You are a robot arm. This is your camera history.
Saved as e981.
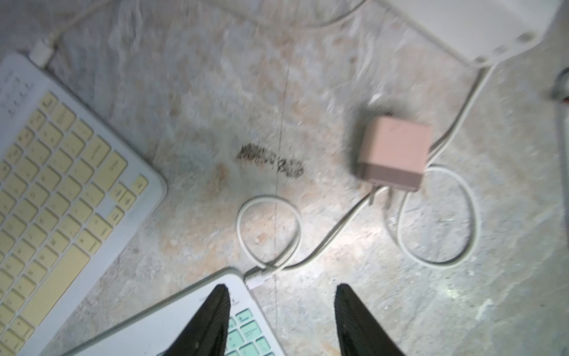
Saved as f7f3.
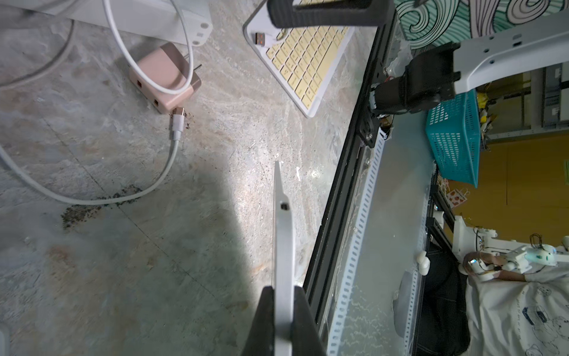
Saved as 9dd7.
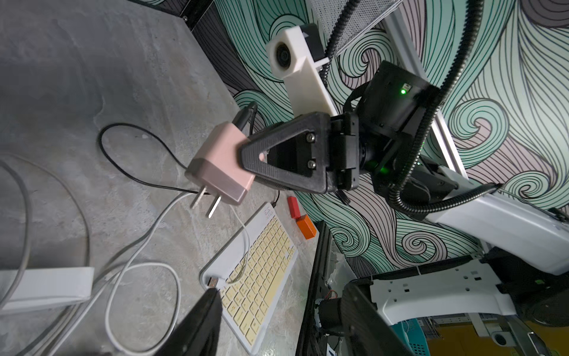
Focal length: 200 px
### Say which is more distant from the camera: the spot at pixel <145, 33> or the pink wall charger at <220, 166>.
the spot at pixel <145, 33>

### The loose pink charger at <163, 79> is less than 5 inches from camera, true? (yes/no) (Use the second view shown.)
no

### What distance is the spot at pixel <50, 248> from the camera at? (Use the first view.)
7.0 inches

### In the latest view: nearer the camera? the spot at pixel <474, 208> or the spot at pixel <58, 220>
the spot at pixel <58, 220>

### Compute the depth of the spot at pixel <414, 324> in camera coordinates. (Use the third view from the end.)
7.2 inches

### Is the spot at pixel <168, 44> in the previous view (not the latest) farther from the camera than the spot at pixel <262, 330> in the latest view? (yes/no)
no

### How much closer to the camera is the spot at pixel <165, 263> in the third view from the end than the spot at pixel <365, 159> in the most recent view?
1.7 inches

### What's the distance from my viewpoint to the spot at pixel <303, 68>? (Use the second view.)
12.3 inches

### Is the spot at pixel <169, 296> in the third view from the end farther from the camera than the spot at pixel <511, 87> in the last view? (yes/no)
no

